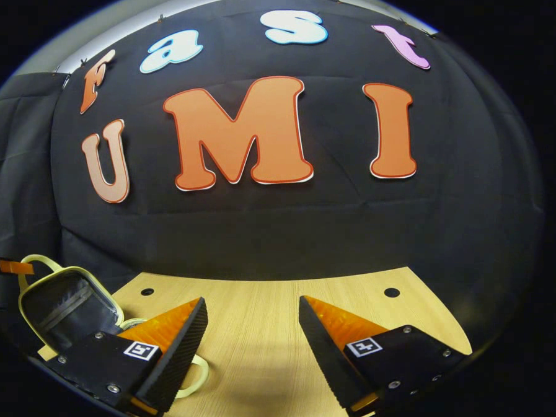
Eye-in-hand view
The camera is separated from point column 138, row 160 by 43.2 cm.
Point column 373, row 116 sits 38.8 cm from the camera.
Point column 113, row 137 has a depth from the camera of 40.5 cm.
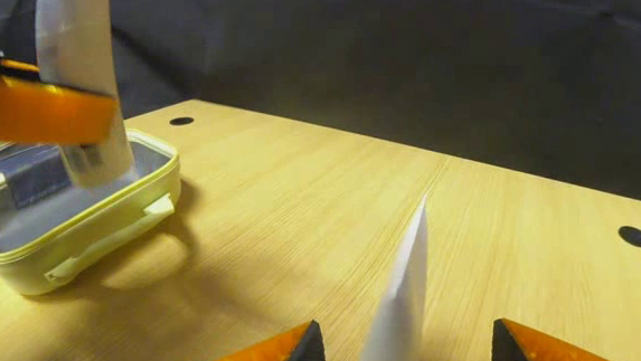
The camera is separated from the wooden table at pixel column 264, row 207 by 42.1 cm.
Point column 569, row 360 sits 8.6 cm from the camera.
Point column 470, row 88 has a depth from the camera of 45.9 cm.
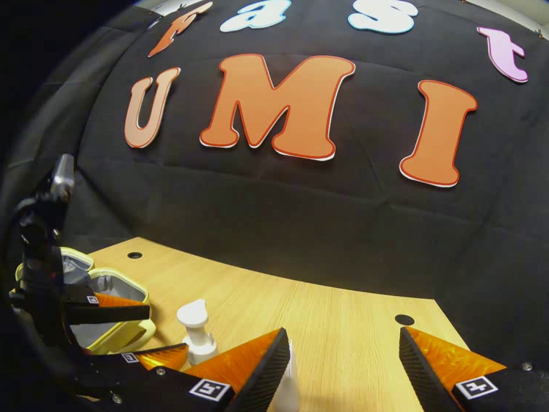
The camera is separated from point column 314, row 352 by 34.1 cm.
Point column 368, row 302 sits 51.5 cm from the camera.
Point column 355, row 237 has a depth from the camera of 52.4 cm.
